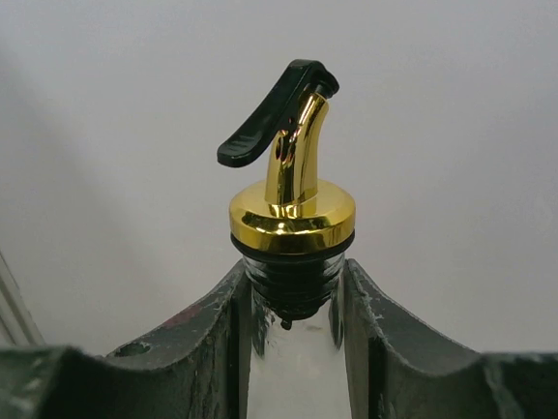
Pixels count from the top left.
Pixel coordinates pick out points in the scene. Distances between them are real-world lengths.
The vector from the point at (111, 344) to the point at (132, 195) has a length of 0.262 meters.
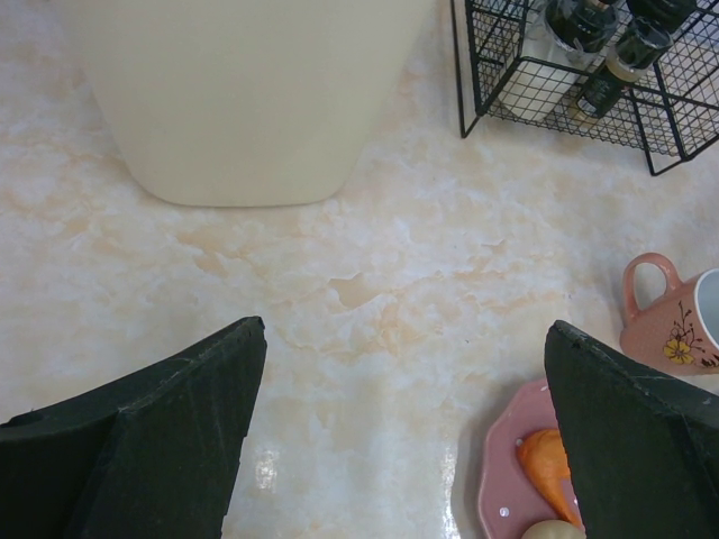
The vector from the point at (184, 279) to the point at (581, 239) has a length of 0.375 meters.
